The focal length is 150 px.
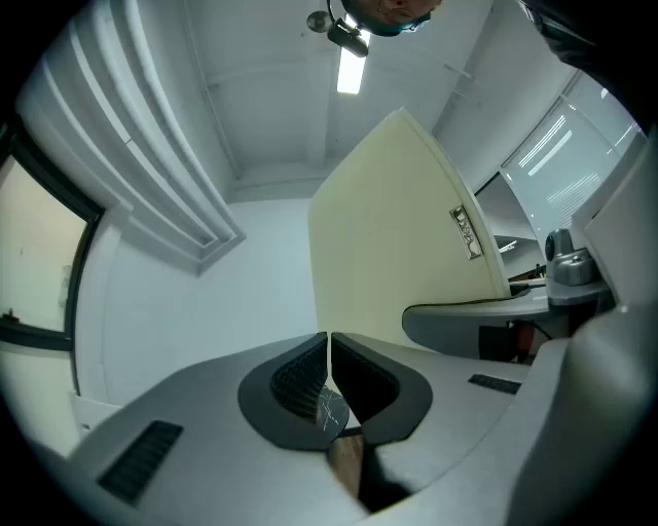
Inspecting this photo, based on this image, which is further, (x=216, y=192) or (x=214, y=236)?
(x=214, y=236)

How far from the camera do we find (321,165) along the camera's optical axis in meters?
2.05

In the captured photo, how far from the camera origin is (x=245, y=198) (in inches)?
69.45

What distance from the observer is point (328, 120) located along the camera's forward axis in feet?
5.19

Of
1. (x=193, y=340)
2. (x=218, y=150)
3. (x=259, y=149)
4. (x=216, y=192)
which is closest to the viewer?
(x=216, y=192)

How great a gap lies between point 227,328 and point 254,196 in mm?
1560

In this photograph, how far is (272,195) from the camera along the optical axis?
71.16 inches

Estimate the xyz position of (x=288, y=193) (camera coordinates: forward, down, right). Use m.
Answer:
(1.907, -0.910, -0.518)

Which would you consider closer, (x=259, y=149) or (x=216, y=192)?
(x=216, y=192)

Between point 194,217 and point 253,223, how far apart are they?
60.9 cm

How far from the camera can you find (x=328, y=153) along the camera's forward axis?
6.770ft

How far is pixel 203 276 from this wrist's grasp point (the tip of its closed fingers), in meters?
1.79

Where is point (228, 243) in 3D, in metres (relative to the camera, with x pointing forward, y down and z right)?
(1.493, -0.200, -1.063)

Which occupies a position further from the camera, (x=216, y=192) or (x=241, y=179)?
(x=241, y=179)

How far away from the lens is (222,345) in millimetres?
1161

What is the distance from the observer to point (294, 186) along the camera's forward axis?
6.448 ft

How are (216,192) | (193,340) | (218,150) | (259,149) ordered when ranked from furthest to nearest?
(259,149), (218,150), (193,340), (216,192)

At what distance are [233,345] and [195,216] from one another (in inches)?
48.91

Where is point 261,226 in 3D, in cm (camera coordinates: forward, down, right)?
(159.3, -39.4, -72.2)

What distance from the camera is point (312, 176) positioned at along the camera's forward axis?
2.04 meters

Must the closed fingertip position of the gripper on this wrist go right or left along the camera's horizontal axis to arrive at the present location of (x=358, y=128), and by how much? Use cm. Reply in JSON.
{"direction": "right", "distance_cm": 40.7}

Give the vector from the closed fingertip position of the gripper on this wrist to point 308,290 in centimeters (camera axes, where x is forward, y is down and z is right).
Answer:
(130.9, 20.5, -18.3)

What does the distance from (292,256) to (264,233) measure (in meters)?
0.41

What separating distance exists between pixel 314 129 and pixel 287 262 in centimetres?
160.2

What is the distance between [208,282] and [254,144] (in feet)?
6.04

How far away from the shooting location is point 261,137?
1595 mm

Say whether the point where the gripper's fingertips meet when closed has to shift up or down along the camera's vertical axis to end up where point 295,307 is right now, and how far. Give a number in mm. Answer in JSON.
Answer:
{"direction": "down", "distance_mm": 357}
